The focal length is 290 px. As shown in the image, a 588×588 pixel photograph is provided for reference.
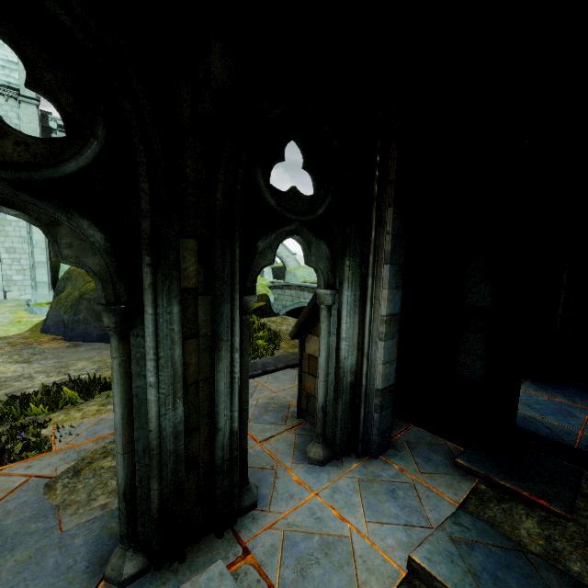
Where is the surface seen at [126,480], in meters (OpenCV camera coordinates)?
(-1.30, 1.45, 2.29)

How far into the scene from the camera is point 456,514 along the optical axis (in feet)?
9.88

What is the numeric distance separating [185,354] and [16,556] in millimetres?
2272

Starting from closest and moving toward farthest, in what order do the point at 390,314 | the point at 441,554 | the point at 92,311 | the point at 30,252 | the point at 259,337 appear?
the point at 441,554 → the point at 390,314 → the point at 259,337 → the point at 92,311 → the point at 30,252

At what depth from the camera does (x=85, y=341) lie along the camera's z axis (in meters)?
9.85

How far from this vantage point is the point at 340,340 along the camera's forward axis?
3.64m

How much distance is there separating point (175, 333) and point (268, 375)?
4.55 m

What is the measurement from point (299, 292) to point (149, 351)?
74.1ft

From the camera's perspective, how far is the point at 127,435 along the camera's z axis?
7.39 ft

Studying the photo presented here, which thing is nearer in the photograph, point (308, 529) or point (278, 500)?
point (308, 529)

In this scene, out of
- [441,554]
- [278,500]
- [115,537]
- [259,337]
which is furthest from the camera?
[259,337]

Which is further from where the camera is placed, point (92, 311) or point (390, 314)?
point (92, 311)

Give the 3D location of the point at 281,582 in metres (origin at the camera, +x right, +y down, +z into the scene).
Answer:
(-0.10, 2.32, 2.36)

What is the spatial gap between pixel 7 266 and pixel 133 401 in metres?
22.7

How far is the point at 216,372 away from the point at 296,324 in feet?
7.20

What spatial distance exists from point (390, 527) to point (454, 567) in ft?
2.02

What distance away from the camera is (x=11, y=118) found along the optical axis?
704 inches

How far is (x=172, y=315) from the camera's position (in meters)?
2.21

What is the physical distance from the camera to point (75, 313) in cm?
1014

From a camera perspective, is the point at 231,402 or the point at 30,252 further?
the point at 30,252

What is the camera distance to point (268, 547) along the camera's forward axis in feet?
8.70

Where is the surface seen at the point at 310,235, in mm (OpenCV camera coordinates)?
(188, -644, 3246)

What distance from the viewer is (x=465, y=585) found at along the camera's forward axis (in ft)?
7.31
